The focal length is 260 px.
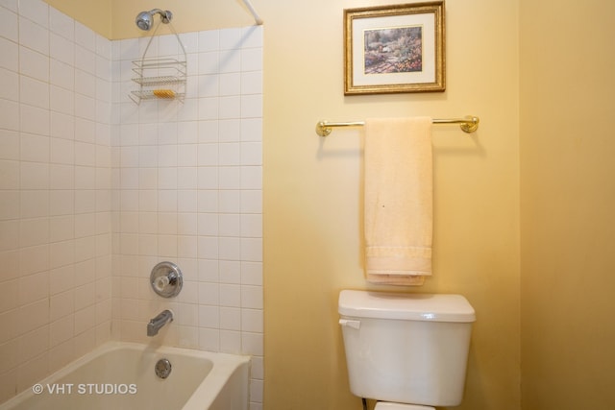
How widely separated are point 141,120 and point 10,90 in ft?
1.34

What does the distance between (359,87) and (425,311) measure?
2.86ft

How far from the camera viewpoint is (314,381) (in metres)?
1.09

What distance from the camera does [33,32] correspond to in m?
0.95

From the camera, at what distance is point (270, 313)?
113cm

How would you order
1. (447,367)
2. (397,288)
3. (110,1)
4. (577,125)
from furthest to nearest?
1. (110,1)
2. (397,288)
3. (447,367)
4. (577,125)

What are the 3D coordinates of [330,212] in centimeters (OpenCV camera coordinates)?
(9, 3, 108)

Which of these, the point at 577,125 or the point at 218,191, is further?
the point at 218,191

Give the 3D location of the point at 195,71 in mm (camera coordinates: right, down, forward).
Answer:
(-507, -605, 1167)

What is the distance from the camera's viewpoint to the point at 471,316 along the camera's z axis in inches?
33.9

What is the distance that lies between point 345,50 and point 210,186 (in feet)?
2.64

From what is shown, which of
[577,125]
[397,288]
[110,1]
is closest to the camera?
[577,125]

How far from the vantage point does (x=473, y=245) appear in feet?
3.31

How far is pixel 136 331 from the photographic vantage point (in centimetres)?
124

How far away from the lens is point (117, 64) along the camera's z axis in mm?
1240

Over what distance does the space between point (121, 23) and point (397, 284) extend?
1.72 m

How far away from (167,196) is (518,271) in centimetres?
150

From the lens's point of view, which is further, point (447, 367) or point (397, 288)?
point (397, 288)

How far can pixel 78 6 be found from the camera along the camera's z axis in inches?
43.5

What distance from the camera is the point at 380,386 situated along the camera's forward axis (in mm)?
902

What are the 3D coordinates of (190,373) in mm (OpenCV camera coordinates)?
(-518, 746, 1144)

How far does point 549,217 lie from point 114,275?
1791 millimetres

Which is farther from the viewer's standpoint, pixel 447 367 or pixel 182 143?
pixel 182 143
